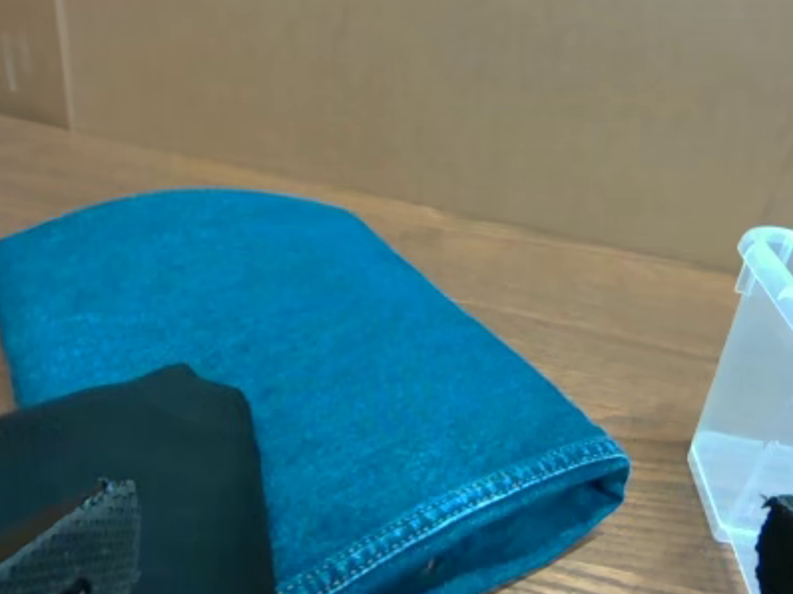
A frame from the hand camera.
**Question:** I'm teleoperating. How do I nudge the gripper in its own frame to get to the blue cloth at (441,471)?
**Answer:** You'd move 2 millimeters to the left, 105 millimeters down and 128 millimeters forward.

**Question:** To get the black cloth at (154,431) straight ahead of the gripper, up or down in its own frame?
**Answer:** The gripper should go down.

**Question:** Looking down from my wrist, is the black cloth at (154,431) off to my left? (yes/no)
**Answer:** Yes

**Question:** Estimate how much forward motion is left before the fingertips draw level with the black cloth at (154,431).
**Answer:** About 96 millimeters along the axis.

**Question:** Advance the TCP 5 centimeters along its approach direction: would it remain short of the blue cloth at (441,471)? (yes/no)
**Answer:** Yes

